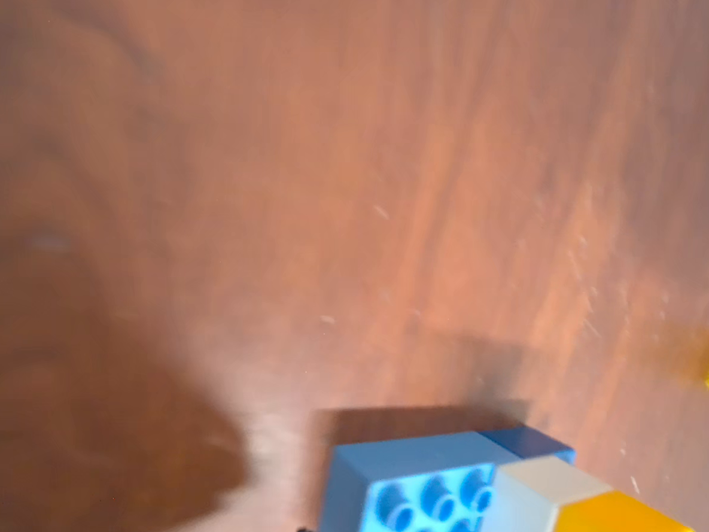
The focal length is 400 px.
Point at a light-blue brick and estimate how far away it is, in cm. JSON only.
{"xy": [405, 491], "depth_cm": 10.6}
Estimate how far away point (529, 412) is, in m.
0.16
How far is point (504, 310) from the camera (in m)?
0.14
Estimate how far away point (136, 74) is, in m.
0.07
